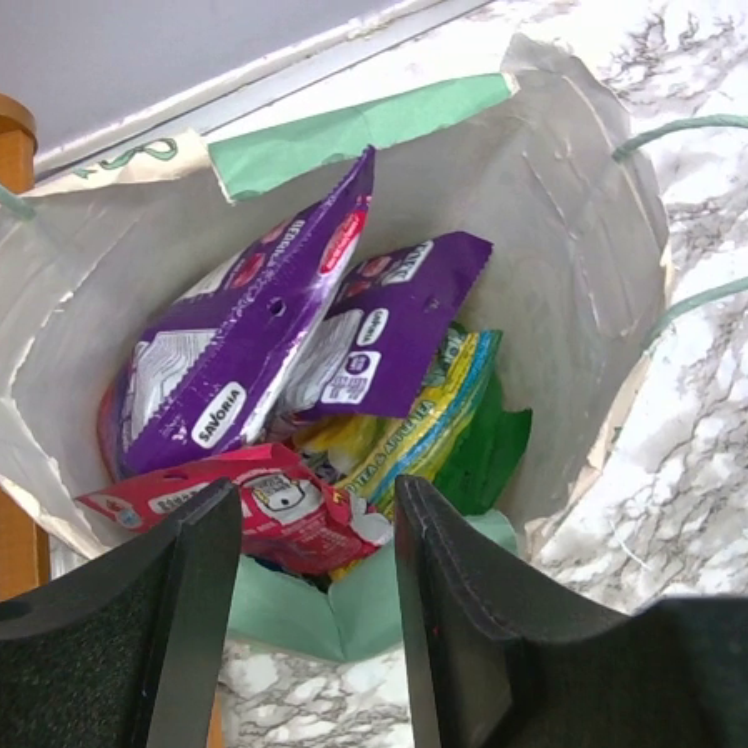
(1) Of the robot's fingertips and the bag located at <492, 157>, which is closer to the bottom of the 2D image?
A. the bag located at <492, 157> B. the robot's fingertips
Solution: B.
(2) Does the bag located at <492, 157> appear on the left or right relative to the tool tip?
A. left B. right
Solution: B.
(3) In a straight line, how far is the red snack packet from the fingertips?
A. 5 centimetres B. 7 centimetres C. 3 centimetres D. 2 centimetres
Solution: B.
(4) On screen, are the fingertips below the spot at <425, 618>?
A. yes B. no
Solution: B.
